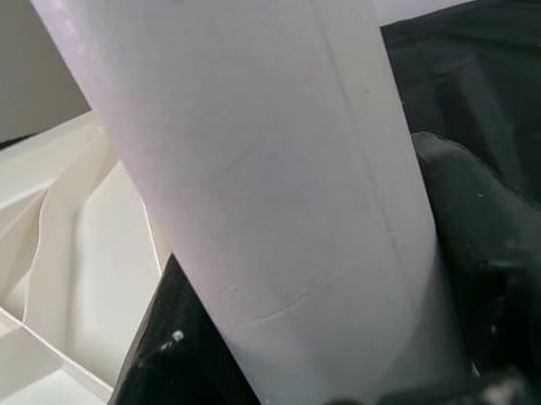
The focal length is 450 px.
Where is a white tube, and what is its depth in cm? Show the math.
Pixel: (209, 18)
Endpoints: (134, 179), (380, 40)
Size in the image = sqrt((380 - 134)^2 + (179 - 40)^2) = 283 px
Real size ≈ 3.8 cm
Distance = focal length * real size / size in the image = 450 * 3.8 / 283 = 6.0 cm
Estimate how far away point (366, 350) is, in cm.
5.9
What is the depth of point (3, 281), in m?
0.346
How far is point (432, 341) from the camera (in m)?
0.062
